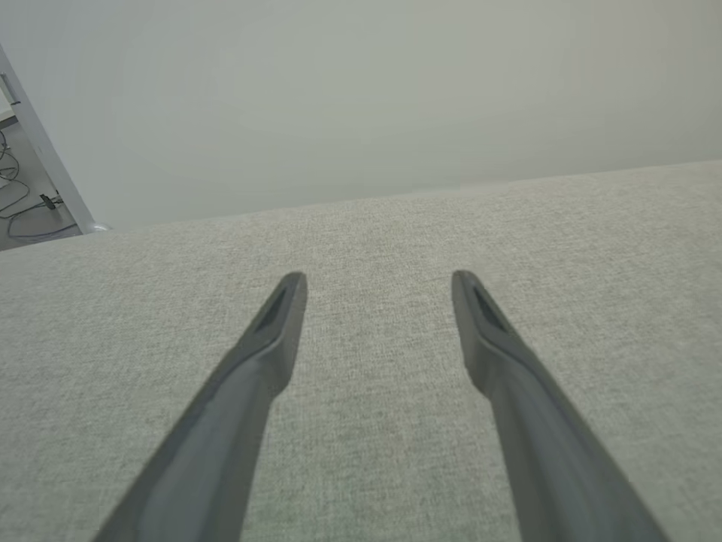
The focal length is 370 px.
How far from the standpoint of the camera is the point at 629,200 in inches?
9.68

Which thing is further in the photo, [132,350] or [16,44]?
[16,44]

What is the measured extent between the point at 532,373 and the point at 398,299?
0.360 ft

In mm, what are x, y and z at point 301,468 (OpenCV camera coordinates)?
(-19, 64, 120)

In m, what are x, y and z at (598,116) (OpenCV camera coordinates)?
(0.311, -0.202, 0.462)

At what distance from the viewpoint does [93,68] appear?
0.413m

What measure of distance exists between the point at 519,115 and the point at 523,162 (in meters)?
0.066

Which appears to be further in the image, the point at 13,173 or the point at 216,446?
the point at 13,173

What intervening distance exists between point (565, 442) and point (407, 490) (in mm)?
68

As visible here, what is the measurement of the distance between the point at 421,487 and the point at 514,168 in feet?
1.583

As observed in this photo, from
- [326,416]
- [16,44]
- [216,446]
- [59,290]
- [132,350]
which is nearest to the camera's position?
[216,446]

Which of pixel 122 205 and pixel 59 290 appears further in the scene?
pixel 122 205

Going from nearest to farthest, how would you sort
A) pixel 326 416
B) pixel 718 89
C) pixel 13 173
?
pixel 326 416 → pixel 718 89 → pixel 13 173

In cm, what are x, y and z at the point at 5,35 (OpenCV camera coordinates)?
(-40.5, -26.8, 38.6)

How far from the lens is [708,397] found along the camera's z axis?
12.4 centimetres

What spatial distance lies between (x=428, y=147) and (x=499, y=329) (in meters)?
0.441

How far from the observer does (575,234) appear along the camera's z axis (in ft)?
0.695

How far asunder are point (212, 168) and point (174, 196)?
0.076 metres

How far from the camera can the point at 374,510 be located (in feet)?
0.355

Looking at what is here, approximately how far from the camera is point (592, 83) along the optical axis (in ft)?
1.436

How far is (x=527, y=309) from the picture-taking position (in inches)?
6.52

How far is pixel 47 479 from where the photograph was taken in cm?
12.4

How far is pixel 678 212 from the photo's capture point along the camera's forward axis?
0.734ft
